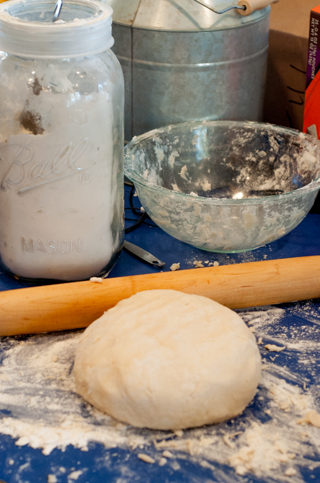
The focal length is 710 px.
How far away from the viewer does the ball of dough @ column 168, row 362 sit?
About 0.51m.
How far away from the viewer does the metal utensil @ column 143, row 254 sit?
About 0.67m.
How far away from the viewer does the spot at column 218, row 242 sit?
About 0.65m.
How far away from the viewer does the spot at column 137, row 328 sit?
About 0.53m.
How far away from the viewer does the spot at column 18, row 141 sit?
About 0.56m.
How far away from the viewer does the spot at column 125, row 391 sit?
About 0.50m.
